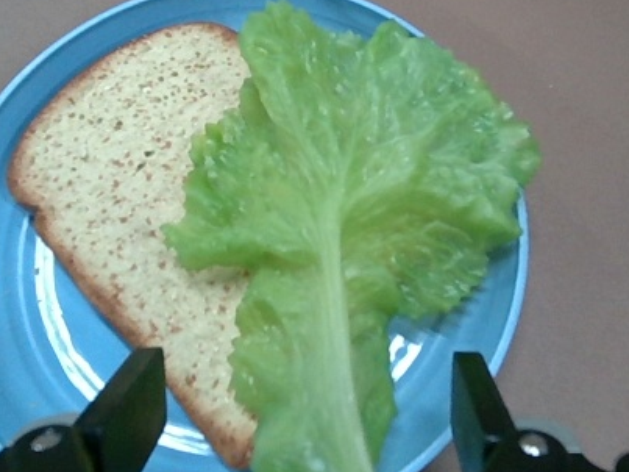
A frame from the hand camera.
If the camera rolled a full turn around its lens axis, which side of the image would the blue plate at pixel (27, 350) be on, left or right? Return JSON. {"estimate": "left"}
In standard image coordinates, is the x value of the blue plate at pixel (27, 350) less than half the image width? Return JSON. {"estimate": "yes"}
